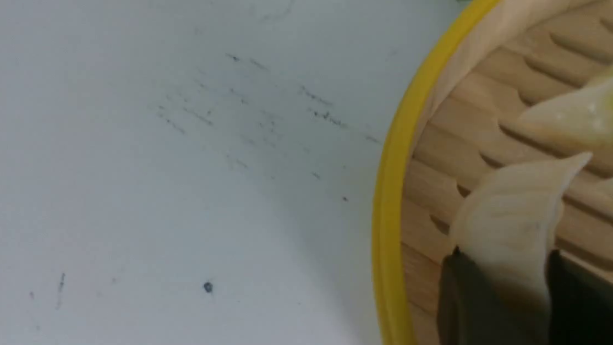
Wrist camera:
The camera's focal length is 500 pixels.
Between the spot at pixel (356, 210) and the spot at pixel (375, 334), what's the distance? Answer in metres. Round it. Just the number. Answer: 0.05
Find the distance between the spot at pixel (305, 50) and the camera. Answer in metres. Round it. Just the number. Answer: 0.23
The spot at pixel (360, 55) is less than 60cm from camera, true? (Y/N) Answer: Y
